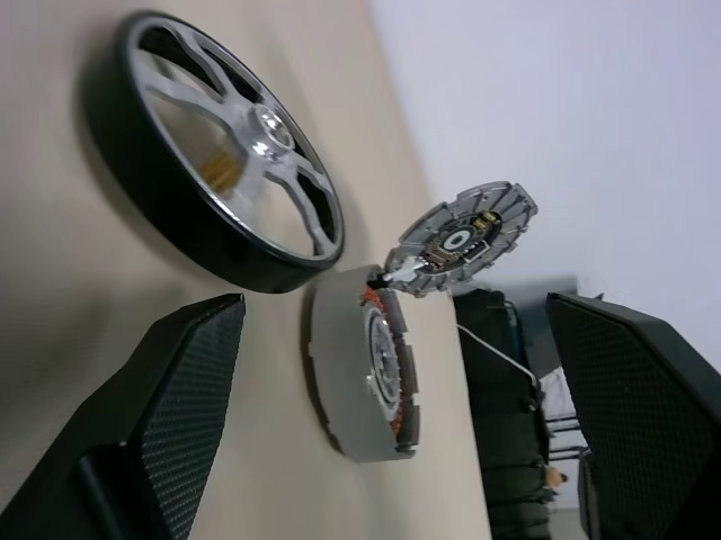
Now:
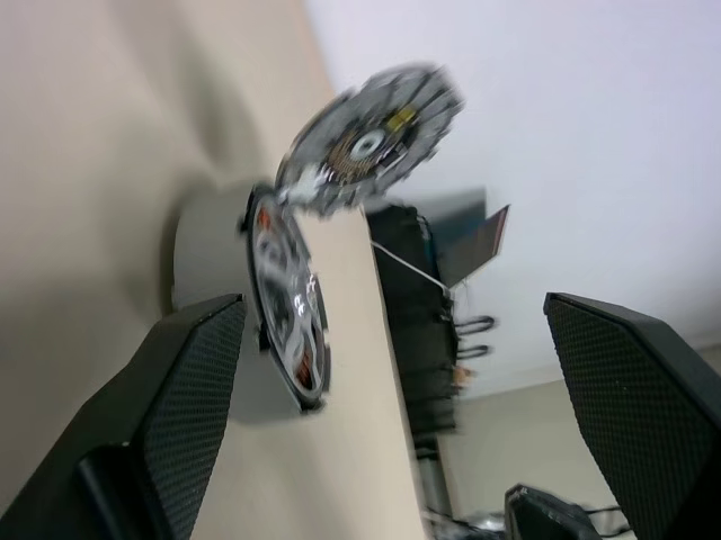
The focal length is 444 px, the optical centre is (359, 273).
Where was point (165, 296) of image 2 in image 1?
[302, 350]
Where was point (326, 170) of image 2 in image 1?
[422, 259]
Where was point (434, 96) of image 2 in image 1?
[513, 202]
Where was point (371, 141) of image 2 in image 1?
[460, 236]
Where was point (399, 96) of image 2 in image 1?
[485, 202]
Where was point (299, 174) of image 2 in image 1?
[401, 263]
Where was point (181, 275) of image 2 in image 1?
[317, 334]
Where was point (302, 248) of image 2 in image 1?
[401, 321]
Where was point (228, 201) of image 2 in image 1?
[351, 282]
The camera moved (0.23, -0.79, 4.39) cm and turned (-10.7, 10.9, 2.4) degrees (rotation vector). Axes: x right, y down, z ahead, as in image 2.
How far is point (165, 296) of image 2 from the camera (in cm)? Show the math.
Match in image 1: (302, 350)
Lens distortion: small
Corrected for the turn = (302, 350) rotated by (10.7, -10.9, -2.4) degrees = (216, 272)
Parallax in x = 216 - 165 = 51 px
Pixels from centre = 216 - 359 = -143 px
Depth = (focal length × move right - pixels from centre × move ahead) / parallax = (444 × 0.23 - (-143) × 4.39) / 51 = (102.12 - (-627.77)) / 51 = 729.89 / 51 = 14.3 cm
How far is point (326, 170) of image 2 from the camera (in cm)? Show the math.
Match in image 1: (422, 259)
Lens distortion: small
Corrected for the turn = (422, 259) rotated by (10.7, -10.9, -2.4) degrees = (335, 174)
Parallax in x = 335 - 326 = 9 px, too small to triangulate
Estimated depth ≈ 20.1 cm
